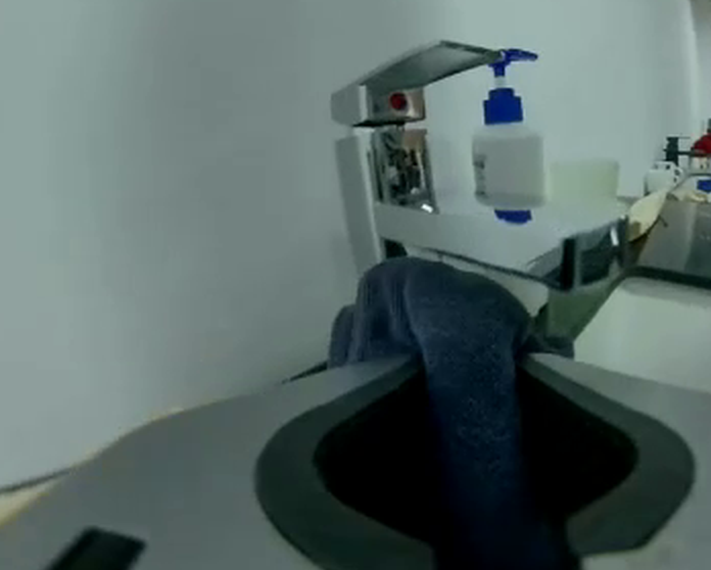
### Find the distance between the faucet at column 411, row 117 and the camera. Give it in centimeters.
14.0 centimetres

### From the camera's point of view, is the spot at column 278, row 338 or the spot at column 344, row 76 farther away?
The spot at column 278, row 338

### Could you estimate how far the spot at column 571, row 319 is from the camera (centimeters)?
20.1 centimetres

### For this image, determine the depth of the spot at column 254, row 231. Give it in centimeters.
21.6 centimetres

